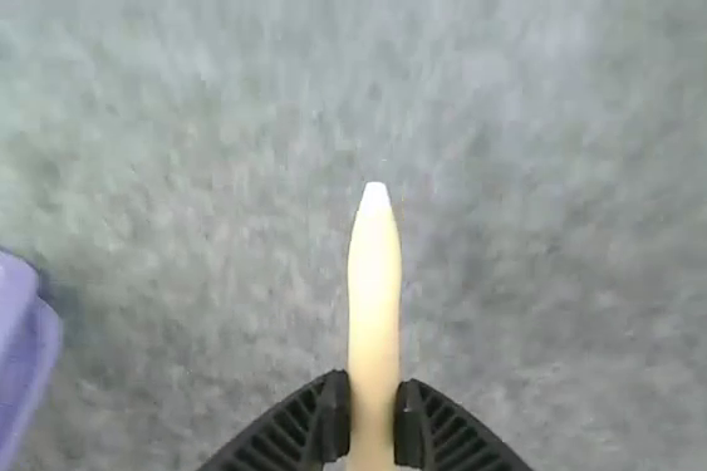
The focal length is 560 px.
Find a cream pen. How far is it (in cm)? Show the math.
Pixel: (374, 289)
Edges: (351, 392), (396, 392)
Span in the image = 396 - 351 = 45 px
True span ≈ 1.0 cm
Depth = focal length · true span / span in the image = 560 · 1.0 / 45 = 12.4 cm
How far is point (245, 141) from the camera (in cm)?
17.2
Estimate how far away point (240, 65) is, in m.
0.17
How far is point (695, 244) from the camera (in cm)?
18.7
